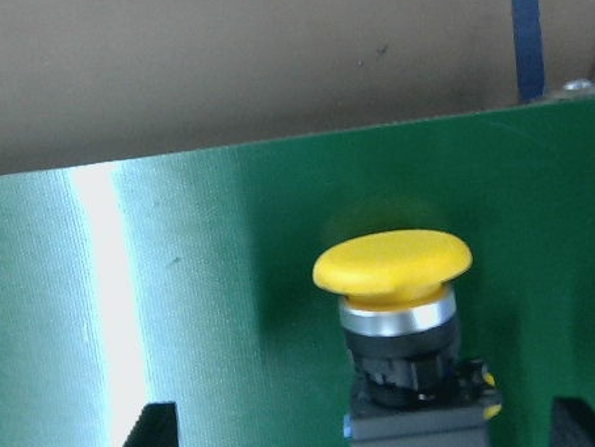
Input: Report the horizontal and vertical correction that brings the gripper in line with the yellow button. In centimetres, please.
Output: right 0.9 and up 3.9
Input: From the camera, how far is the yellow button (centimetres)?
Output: 15.2
